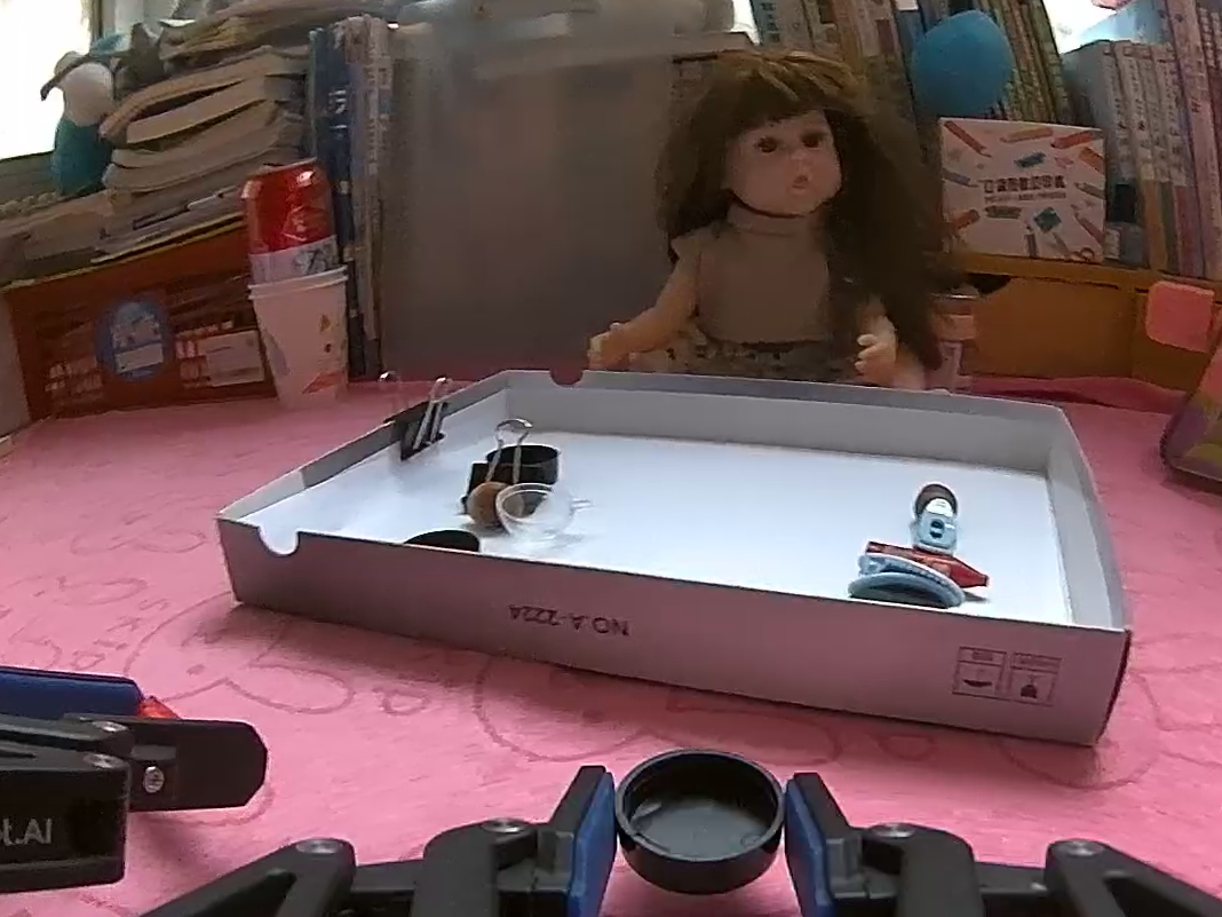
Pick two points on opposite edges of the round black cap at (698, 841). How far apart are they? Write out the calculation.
True size ≈ 2.7 cm
Endpoints: (695, 894), (704, 751)
Size in the image = √((704 - 695)² + (894 - 751)²) = 143 px
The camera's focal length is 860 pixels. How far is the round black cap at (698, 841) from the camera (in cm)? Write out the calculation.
Distance from the camera = focal length · true size / size in the image = 860 · 2.7 / 143 = 16.2 cm
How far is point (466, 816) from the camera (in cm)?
19.5
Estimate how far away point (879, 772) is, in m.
0.21
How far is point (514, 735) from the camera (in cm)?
22.4
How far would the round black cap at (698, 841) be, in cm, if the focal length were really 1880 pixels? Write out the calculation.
Distance from the camera = focal length · true size / size in the image = 1880 · 2.7 / 143 = 35.5 cm
